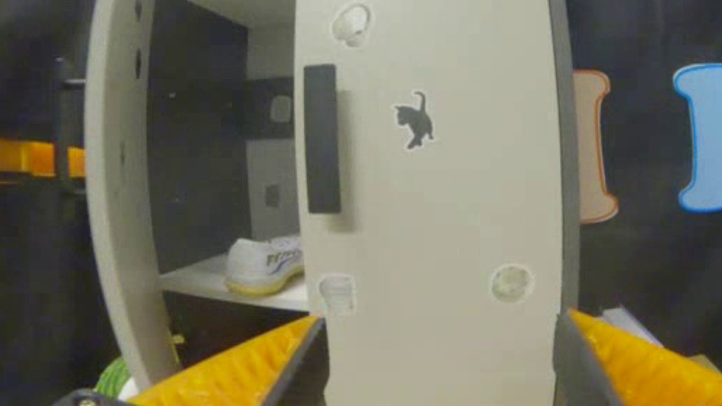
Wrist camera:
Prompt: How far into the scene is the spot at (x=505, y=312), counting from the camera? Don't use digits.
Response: Forty-two centimetres.

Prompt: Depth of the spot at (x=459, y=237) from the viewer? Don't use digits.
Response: Forty-two centimetres.

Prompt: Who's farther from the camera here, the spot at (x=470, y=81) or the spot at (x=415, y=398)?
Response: The spot at (x=415, y=398).

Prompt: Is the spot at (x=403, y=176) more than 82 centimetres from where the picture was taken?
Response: No.

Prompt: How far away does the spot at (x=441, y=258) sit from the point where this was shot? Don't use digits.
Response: Forty-three centimetres.

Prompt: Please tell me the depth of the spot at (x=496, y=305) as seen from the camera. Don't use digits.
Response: Forty-two centimetres.

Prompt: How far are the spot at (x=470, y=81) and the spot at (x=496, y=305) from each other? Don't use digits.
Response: Twenty-five centimetres.

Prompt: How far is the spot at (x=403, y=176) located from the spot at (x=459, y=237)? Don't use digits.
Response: Eight centimetres.

